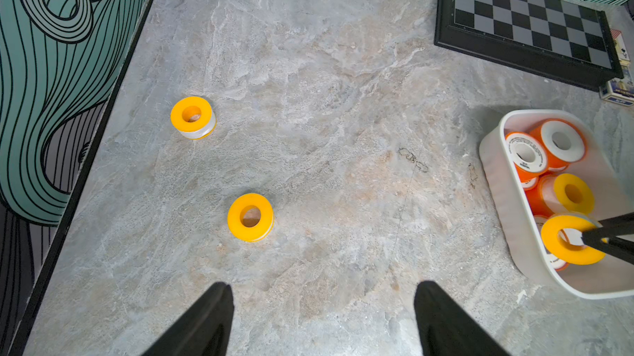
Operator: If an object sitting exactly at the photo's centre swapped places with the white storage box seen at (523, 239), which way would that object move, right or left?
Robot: right
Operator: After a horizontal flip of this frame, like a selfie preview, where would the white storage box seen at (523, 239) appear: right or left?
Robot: left
